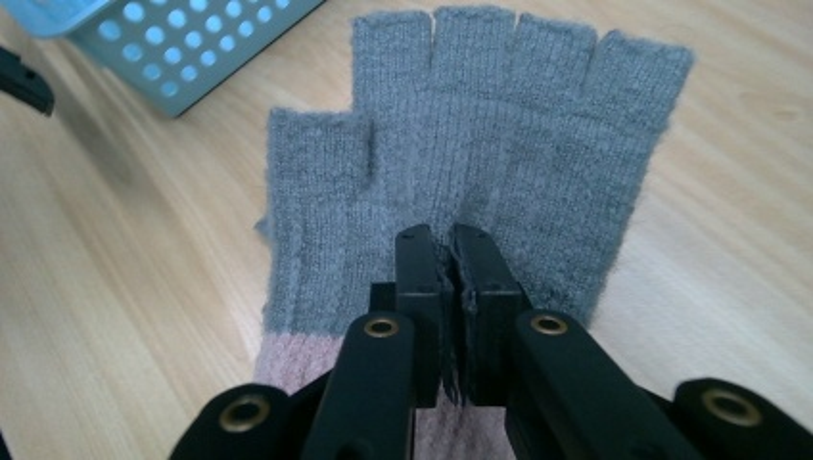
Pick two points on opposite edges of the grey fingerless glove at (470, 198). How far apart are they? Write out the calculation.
Physical span: about 11.0 cm
Endpoints: (270, 194), (634, 203)
Apparent span = sqrt((634 - 270)^2 + (203 - 194)^2) = 364 px
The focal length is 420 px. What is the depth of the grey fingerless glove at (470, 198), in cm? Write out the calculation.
Distance = focal length * physical span / apparent span = 420 * 11.0 / 364 = 12.7 cm
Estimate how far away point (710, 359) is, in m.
0.190
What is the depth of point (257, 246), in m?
0.234
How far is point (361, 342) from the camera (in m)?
0.067
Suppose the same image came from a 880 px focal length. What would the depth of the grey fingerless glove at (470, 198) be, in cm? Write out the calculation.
Distance = focal length * physical span / apparent span = 880 * 11.0 / 364 = 26.6 cm
